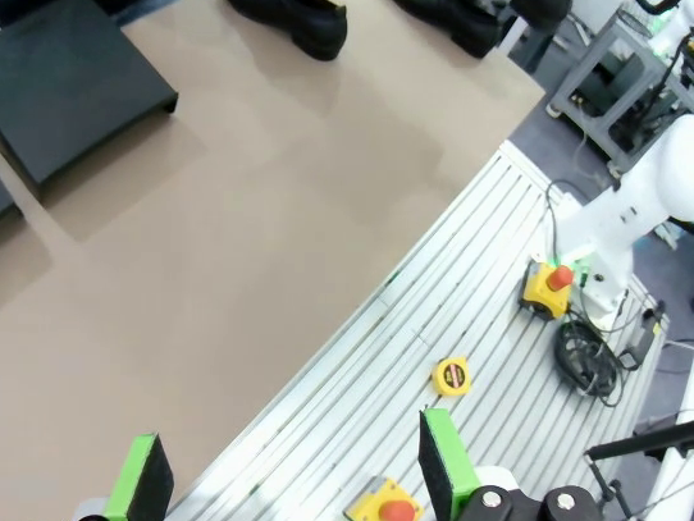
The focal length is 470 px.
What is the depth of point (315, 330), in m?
0.54
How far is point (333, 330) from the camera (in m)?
0.55
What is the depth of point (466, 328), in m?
0.74
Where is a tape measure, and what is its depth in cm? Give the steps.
Location: (451, 376)
Opposite edges: (451, 357), (451, 396)
Span in pixels = 396 - 357 = 39 px
Real span ≈ 6.0 cm
Depth = focal length * real span / span in pixels = 470 * 6.0 / 39 = 72.3 cm
